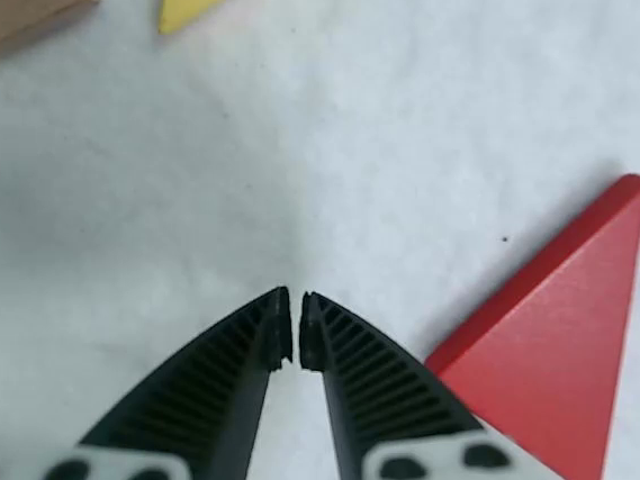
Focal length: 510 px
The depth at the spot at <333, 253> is 0.128 m.
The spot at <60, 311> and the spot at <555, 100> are 0.133 m apart.
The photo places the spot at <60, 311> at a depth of 0.135 m.
